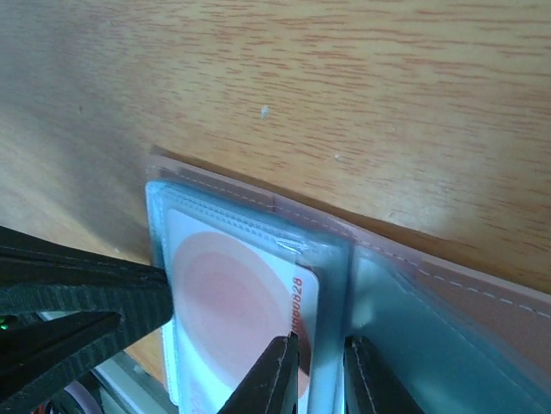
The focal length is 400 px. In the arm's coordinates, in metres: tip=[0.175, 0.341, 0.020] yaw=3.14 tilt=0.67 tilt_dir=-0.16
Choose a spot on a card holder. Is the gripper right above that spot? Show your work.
Card holder: at (527, 375)
Where the gripper would land: (320, 357)
Gap right in the image ≈ 0.042 m
Gap up in the image ≈ 0.010 m (measured in the arm's xy plane; from this camera angle, the point appears below the landing spot)
Image right, in the arm's axes = (cos(yaw), sin(yaw)) = (cos(3.14), sin(3.14)) = (-1.000, 0.002)
Image up, in the arm's axes = (-sin(yaw), cos(yaw)) = (-0.002, -1.000)
Move = gap right · image right + gap up · image up = 0.042 · (-1.000, 0.002) + 0.010 · (-0.002, -1.000) = (-0.042, -0.010) m
Target = tip + move = (0.175, 0.341) + (-0.042, -0.010) = (0.133, 0.331) m
Length of the move = √((-0.042)² + (-0.010)²) = 0.043 m
Lined up (within 0.02 m)? 0.043 ≥ 0.02, so no
